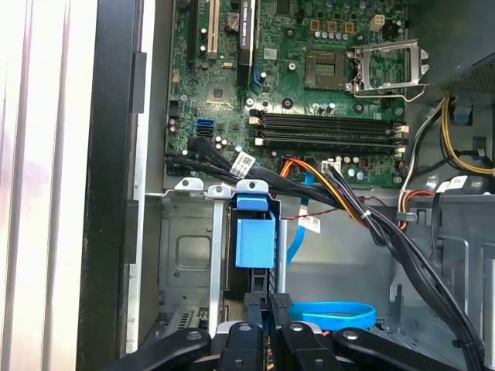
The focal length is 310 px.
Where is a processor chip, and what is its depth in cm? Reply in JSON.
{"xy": [326, 75], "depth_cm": 31.6}
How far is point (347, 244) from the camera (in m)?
0.331
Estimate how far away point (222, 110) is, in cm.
31.0
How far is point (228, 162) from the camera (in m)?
0.245
